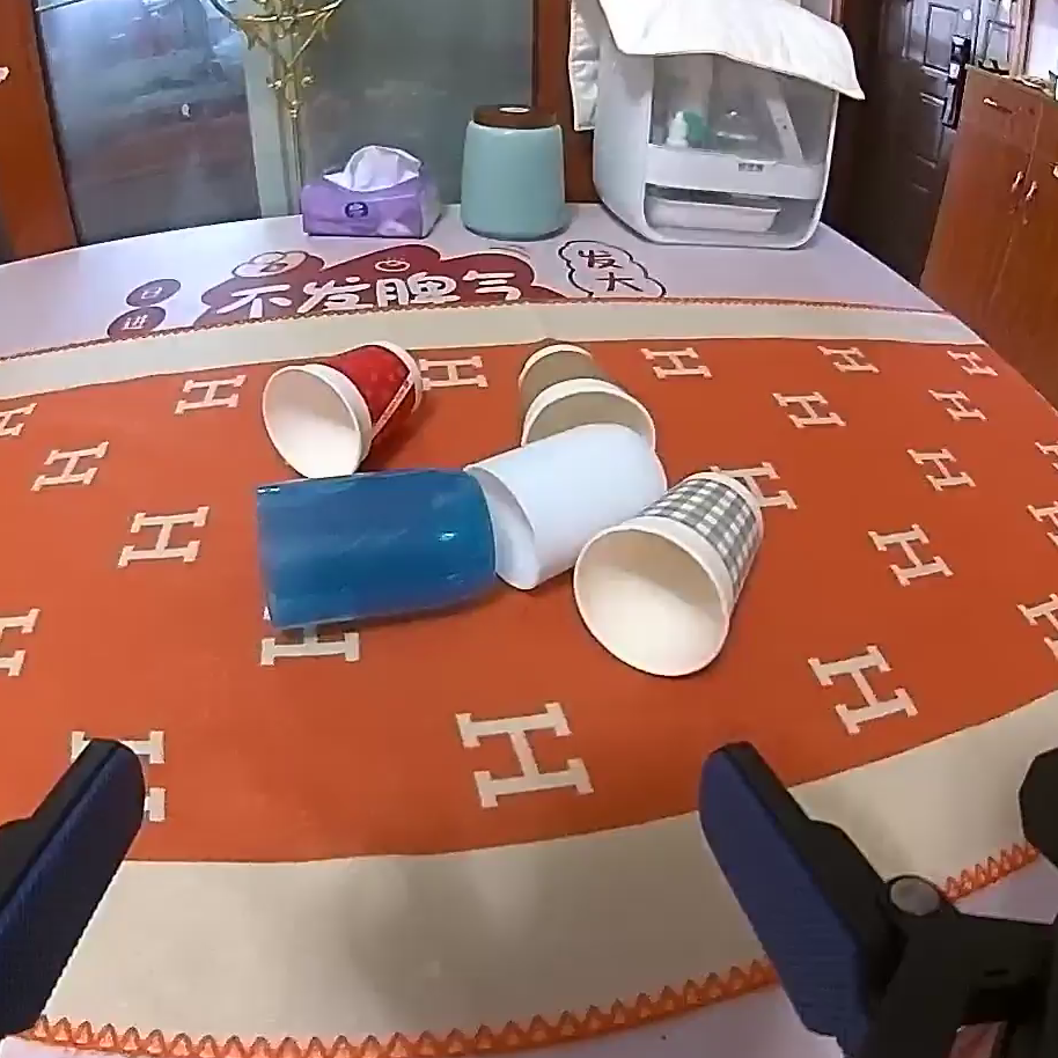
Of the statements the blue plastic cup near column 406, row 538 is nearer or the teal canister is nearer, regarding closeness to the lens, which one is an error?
the teal canister is nearer
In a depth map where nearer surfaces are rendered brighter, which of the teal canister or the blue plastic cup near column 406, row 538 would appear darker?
the teal canister
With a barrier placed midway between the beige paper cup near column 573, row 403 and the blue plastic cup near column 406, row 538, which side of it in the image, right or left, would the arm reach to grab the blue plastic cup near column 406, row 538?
left
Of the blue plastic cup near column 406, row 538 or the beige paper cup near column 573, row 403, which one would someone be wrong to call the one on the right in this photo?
the blue plastic cup
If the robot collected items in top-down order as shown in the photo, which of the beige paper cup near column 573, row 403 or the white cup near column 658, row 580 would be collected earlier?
the beige paper cup
